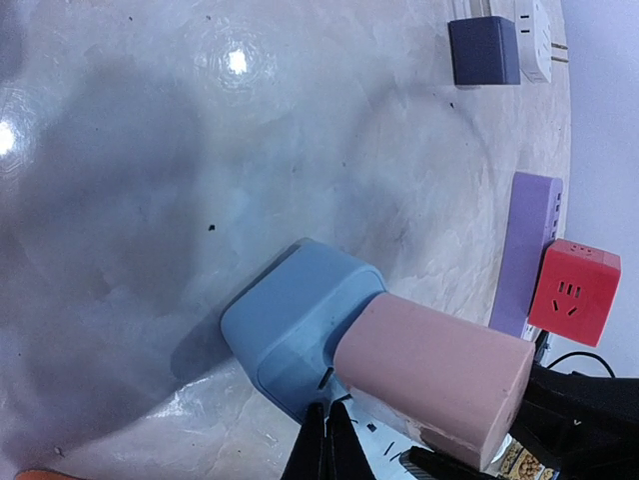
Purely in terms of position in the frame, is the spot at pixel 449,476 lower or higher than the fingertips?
lower

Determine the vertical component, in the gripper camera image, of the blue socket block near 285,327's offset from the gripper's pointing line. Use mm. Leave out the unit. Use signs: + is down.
-32

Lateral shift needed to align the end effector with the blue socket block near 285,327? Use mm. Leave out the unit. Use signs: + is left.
10

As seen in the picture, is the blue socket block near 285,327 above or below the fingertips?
above

